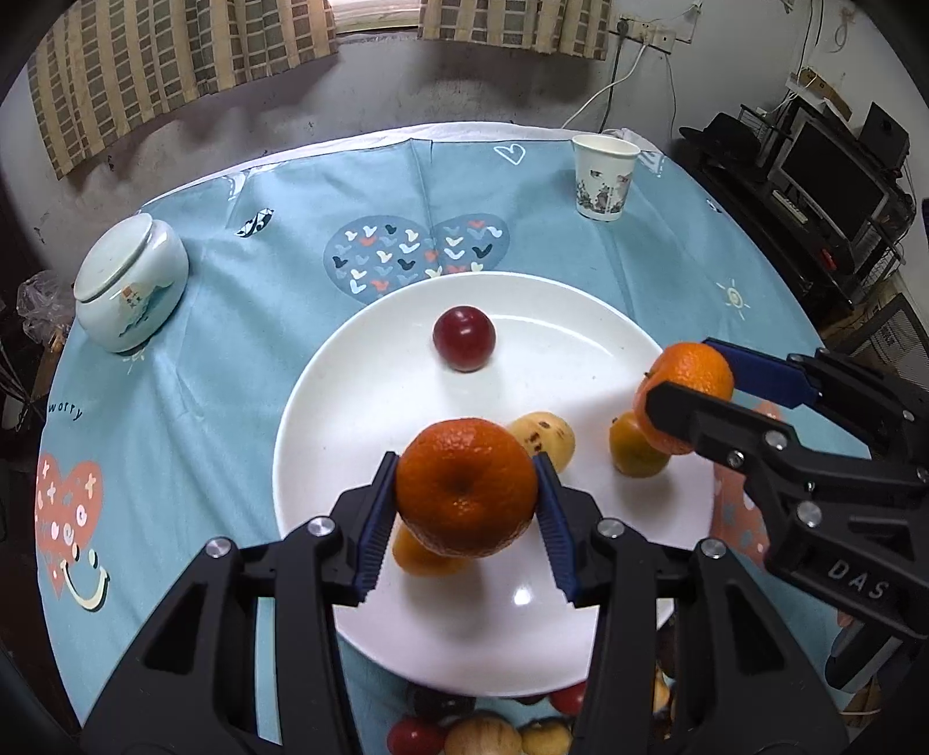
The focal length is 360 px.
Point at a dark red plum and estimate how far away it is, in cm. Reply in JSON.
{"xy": [464, 338], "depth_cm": 20.9}
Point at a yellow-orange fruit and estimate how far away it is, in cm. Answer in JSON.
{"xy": [636, 455], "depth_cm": 17.8}
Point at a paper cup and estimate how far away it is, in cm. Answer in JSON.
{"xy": [604, 176], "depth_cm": 29.5}
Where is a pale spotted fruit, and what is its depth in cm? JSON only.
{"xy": [548, 441], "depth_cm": 17.3}
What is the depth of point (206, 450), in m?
0.188
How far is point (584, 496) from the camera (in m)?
0.092
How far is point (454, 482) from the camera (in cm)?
9.4
